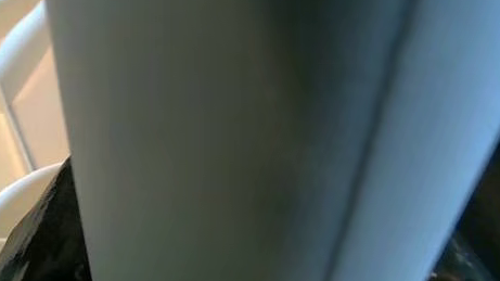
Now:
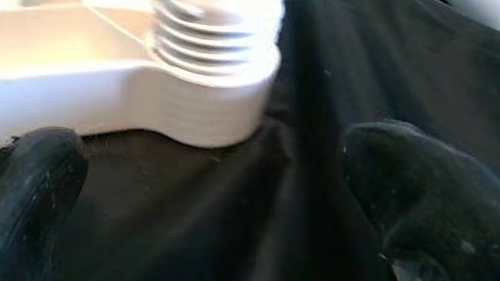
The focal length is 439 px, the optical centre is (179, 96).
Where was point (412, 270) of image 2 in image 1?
on the gripper
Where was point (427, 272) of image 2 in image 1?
on the gripper
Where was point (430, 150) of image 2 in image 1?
on the gripper
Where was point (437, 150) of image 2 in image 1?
on the gripper
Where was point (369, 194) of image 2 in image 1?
on the gripper
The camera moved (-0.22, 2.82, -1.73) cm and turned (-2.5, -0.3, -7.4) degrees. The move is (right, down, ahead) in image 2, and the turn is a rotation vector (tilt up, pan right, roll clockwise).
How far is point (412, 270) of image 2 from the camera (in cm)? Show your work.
Same point in image 1: it moves with the camera, so can't triangulate
Depth ≈ 7.4 cm
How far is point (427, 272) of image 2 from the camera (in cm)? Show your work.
Same point in image 1: it moves with the camera, so can't triangulate
Depth ≈ 7.0 cm
